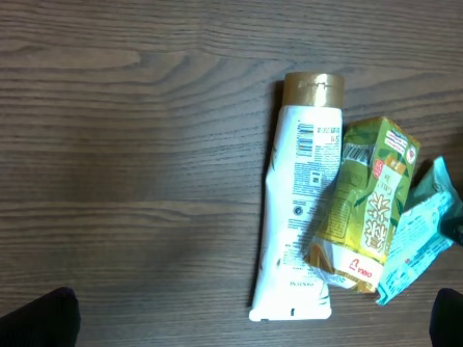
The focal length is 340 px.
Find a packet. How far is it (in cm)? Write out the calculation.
Position in the image: (350, 242)
Opposite edges: (338, 285), (390, 121)
Apparent size = √((390 - 338)² + (285 - 121)²) = 172 px
Real size ≈ 13.1 cm
Depth = focal length × real size / apparent size = 340 × 13.1 / 172 = 25.9 cm
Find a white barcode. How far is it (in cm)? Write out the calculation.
Position in the image: (304, 131)
Opposite edges: (305, 124), (305, 156)
Apparent size = 156 - 124 = 32 px
Real size ≈ 2.5 cm
Depth = focal length × real size / apparent size = 340 × 2.5 / 32 = 26.6 cm
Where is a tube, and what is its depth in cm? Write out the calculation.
Position in the image: (291, 297)
Opposite edges: (289, 319), (305, 72)
Apparent size = √((305 - 289)² + (319 - 72)²) = 248 px
Real size ≈ 20.5 cm
Depth = focal length × real size / apparent size = 340 × 20.5 / 248 = 28.1 cm
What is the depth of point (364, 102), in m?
0.305
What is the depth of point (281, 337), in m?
0.311
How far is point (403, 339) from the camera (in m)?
0.333
